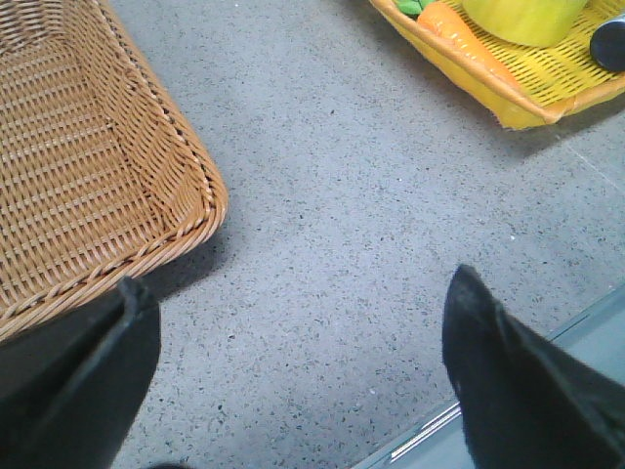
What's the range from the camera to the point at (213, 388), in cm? About 28.3 cm
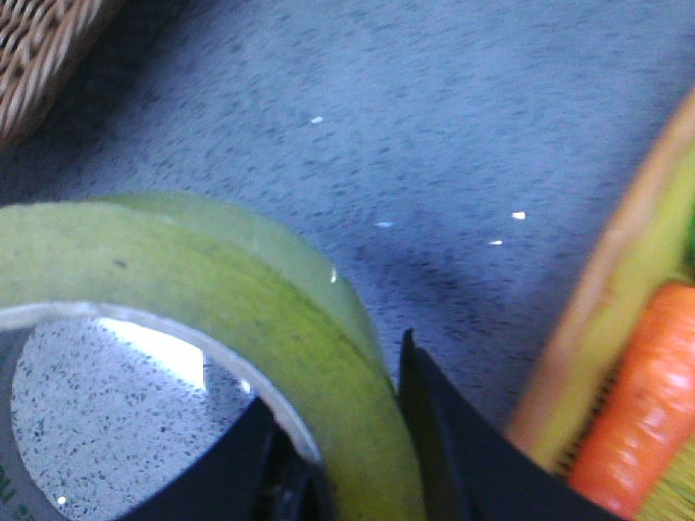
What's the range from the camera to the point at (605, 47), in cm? About 26.7 cm
